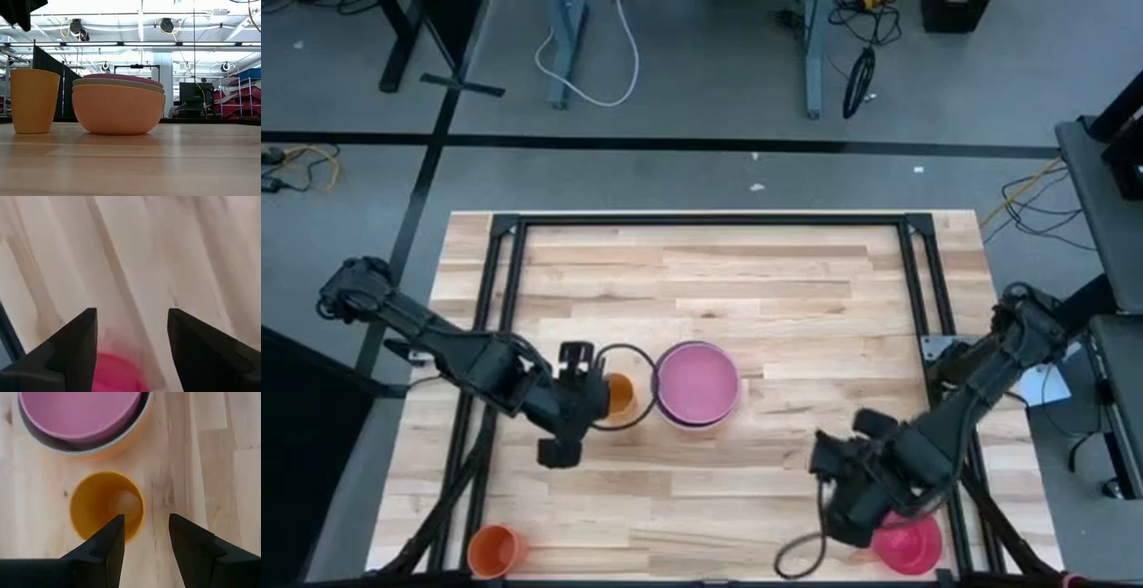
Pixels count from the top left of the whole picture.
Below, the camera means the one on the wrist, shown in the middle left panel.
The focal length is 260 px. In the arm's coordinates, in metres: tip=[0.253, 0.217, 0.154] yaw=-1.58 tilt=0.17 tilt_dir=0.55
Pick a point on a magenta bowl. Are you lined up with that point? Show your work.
Magenta bowl: at (119, 385)
Spot straight below the gripper: (133, 258)
Error right in the image ≈ -0.012 m
Error up in the image ≈ -0.131 m
Image right, in the arm's axes = (cos(yaw), sin(yaw)) = (cos(-1.58), sin(-1.58)) = (-0.009, -1.000)
Image up, in the arm's axes = (-sin(yaw), cos(yaw)) = (1.000, -0.009)
Move = error right × image right + error up × image up = -0.012 × (-0.009, -1.000) + (-0.131) × (1.000, -0.009) = (-0.131, 0.013) m
Goal = tip + move = (0.253, 0.217) + (-0.131, 0.013) = (0.122, 0.230) m
Distance to move = √((-0.131)² + 0.013²) = 0.132 m
Lined up (within 0.02 m)? 0.132 ≥ 0.02, so no
